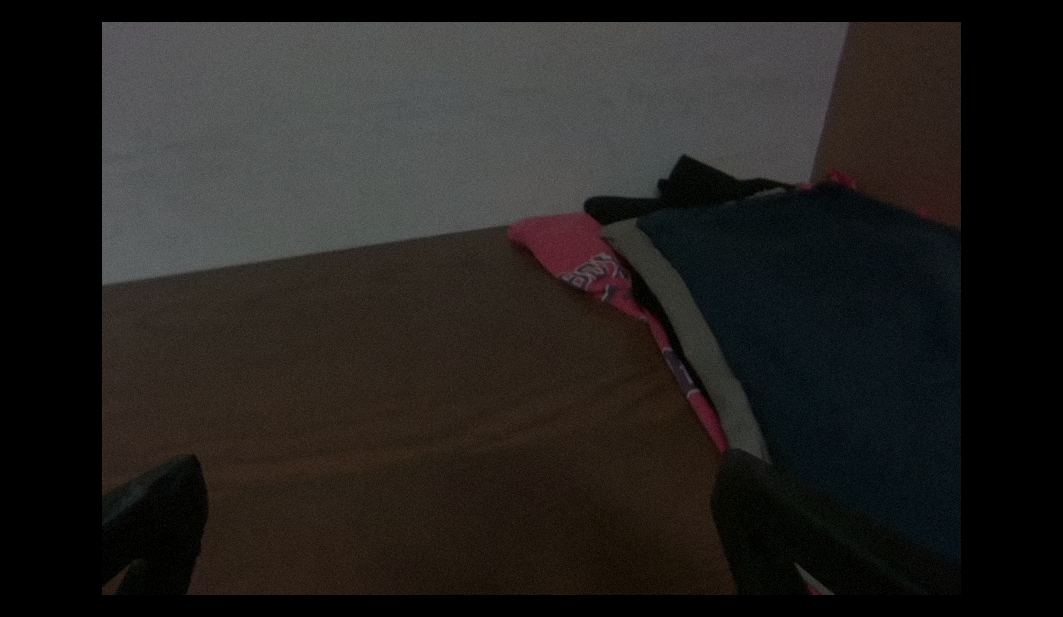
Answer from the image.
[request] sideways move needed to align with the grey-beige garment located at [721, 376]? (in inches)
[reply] 6.3 inches to the right.
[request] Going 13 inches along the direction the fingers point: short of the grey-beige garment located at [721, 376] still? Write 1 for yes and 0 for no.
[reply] 0
